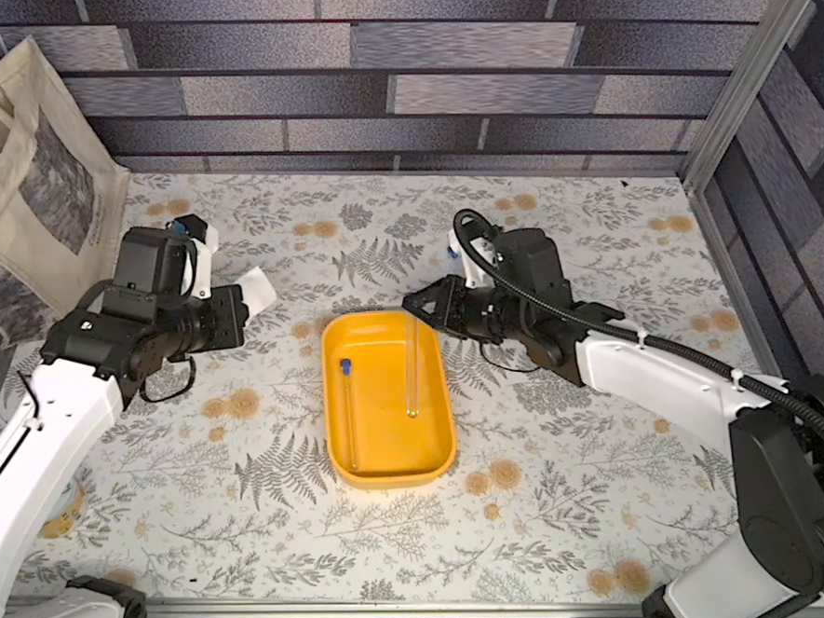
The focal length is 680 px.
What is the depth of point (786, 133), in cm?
102.5
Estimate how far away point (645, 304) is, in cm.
106.3
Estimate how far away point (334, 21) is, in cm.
104.3
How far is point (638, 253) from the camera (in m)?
1.127
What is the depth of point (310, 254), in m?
1.124
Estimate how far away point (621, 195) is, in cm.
121.4
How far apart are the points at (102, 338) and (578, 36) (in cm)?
87.1
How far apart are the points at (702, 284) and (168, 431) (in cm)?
85.3
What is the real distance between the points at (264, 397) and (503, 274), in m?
0.409
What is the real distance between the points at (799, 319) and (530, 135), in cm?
50.3
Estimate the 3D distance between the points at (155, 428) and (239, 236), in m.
0.352
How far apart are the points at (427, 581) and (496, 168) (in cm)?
73.9
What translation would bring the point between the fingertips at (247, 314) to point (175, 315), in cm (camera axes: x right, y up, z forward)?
-4.9, 1.7, -15.4
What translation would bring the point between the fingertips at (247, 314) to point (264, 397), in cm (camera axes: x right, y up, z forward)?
0.5, -13.5, 15.0
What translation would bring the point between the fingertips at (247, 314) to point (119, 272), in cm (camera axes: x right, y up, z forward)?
-8.7, 6.1, -20.7
